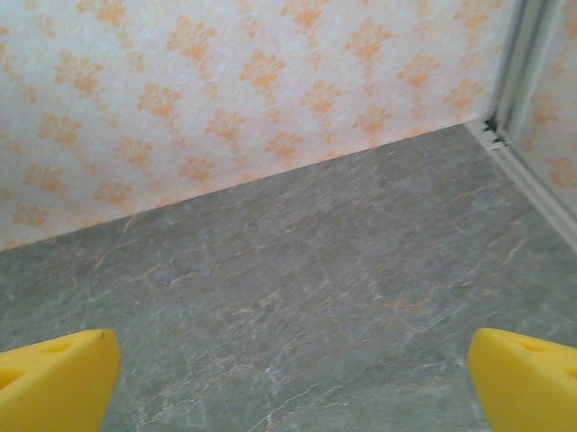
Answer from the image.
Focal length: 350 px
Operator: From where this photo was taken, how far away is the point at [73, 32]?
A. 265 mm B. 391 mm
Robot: B
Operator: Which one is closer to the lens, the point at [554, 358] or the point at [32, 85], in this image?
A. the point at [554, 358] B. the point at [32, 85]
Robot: A
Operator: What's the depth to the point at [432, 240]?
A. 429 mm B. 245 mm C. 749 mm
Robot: A
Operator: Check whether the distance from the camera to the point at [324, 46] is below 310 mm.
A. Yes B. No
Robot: B
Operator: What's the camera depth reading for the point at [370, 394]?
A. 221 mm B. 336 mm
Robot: B
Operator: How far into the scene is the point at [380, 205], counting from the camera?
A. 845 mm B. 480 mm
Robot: B
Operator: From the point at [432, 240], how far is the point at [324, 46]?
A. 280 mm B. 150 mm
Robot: A
